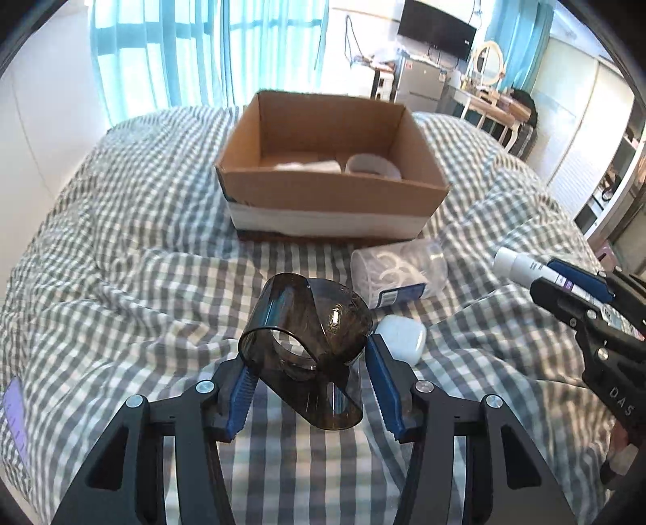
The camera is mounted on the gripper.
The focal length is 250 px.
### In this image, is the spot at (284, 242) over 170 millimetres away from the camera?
Yes.

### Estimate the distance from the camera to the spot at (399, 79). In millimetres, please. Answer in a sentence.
The range from the camera to the spot at (399, 79) is 1326 millimetres.

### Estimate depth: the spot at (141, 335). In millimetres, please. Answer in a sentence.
The distance between the lens and the spot at (141, 335) is 181 millimetres.

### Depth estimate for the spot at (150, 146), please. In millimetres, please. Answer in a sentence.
Relative to the camera, the spot at (150, 146) sits at a depth of 334 millimetres.

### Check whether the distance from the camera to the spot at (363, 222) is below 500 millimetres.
Yes.

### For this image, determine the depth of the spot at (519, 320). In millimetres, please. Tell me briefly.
The scene depth at the spot at (519, 320) is 166 millimetres.

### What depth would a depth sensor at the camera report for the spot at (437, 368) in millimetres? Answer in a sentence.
The range from the camera to the spot at (437, 368) is 180 millimetres.

